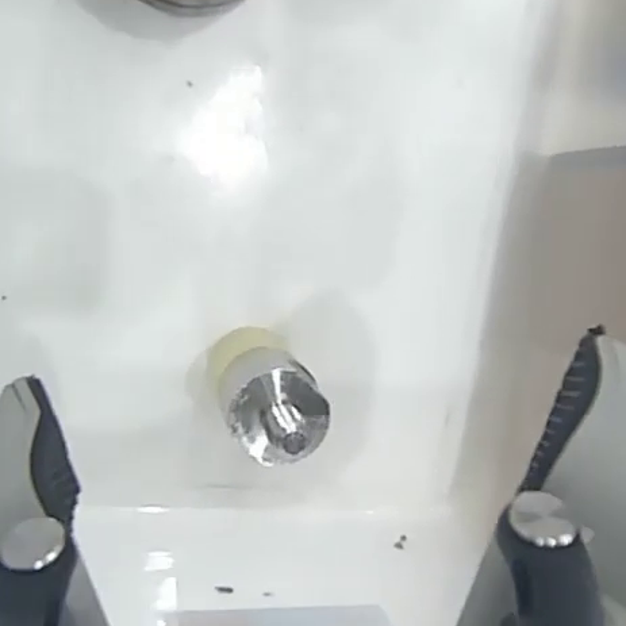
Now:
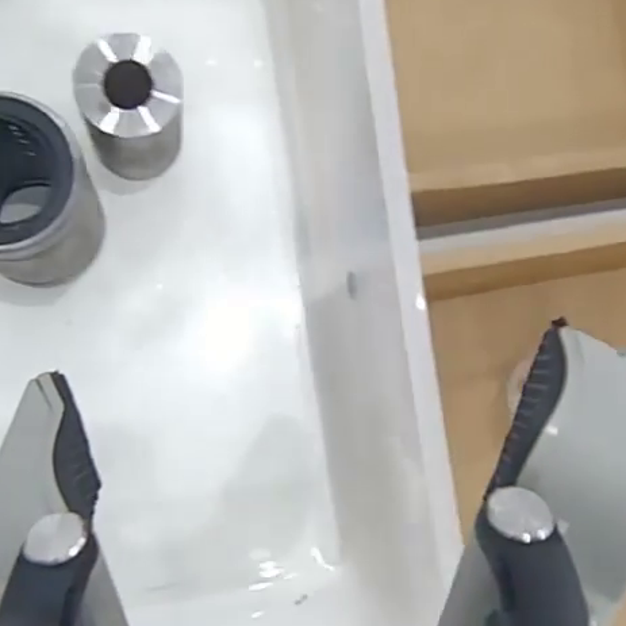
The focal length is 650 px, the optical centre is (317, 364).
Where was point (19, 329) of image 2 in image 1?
[110, 71]
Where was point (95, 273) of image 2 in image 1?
[248, 15]
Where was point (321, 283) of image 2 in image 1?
[559, 135]
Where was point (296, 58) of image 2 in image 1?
out of view
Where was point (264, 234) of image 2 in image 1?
[493, 38]
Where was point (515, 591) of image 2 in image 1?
on the gripper
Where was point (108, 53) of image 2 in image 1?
out of view
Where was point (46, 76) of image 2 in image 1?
out of view
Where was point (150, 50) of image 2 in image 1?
out of view
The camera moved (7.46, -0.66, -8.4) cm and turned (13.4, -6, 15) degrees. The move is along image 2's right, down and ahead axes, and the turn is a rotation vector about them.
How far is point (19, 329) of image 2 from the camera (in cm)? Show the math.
Same point in image 1: (110, 71)
Lens distortion: small
Without the rotation = (110, 71) rotated by (-13.4, 6, -15) degrees = (150, 291)
Parallax in x = 150 - 19 = 131 px
Pixels from centre = 150 - 317 = -167 px
Depth = (focal length × move right - pixels from centre × move ahead) / parallax = (650 × 7.46 - (-167) × (-8.4)) / 131 = (4849 - 1402.8) / 131 = 3446.2 / 131 = 26.3 cm
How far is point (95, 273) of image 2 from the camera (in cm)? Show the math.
Same point in image 1: (248, 15)
Lens distortion: small
Without the rotation = (248, 15) rotated by (-13.4, 6, -15) degrees = (258, 211)
Parallax in x = 258 - 95 = 163 px
Pixels from centre = 258 - 317 = -59 px
Depth = (focal length × move right - pixels from centre × move ahead) / parallax = (650 × 7.46 - (-59) × (-8.4)) / 163 = (4849 - 495.6) / 163 = 4353.4 / 163 = 26.7 cm
